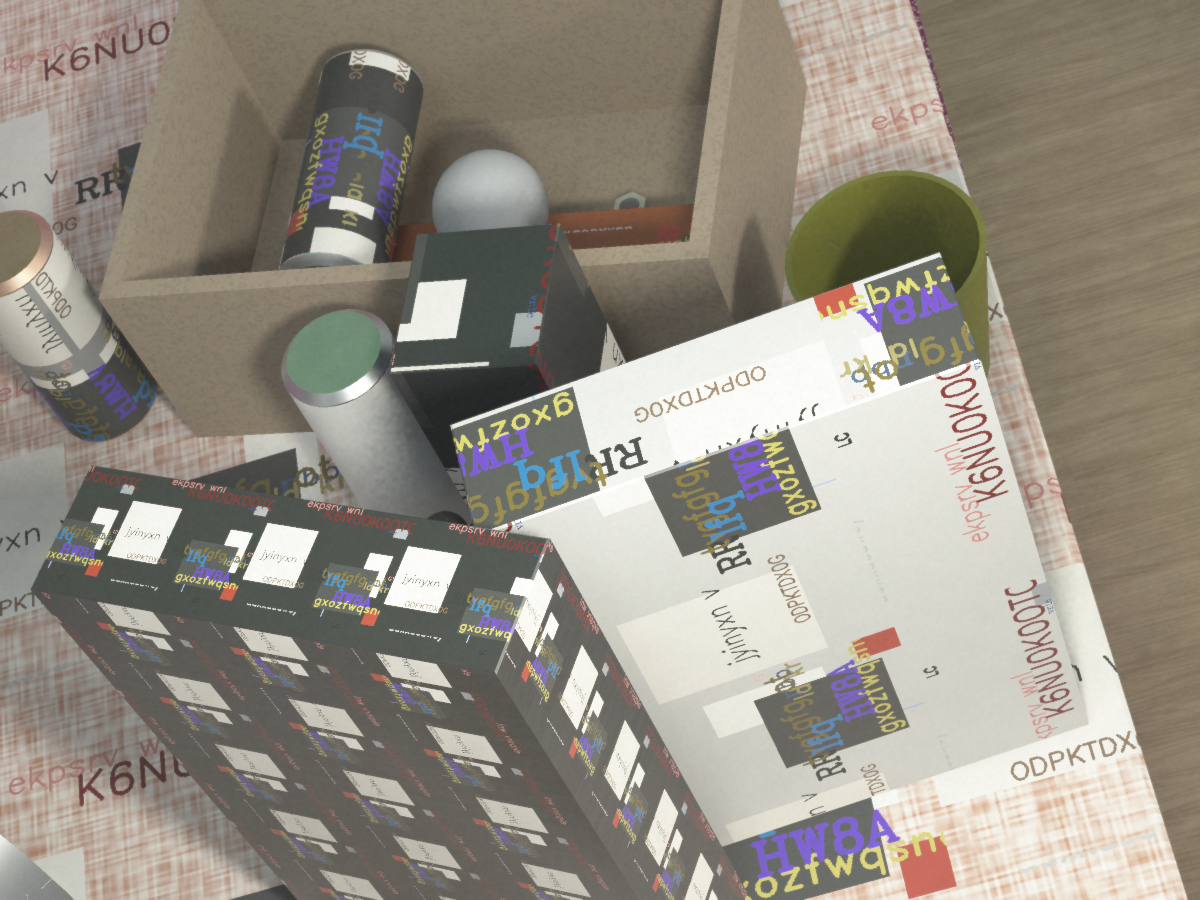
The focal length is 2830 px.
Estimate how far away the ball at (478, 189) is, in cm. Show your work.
True span: about 5.2 cm
Endpoints: (434, 193), (543, 184)
Span in the image = sqrt((543 - 434)^2 + (193 - 184)^2) = 109 px
Depth = focal length * true span / span in the image = 2830 * 5.2 / 109 = 135.0 cm
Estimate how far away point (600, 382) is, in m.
1.036
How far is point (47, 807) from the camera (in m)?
1.339
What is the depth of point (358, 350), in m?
1.263
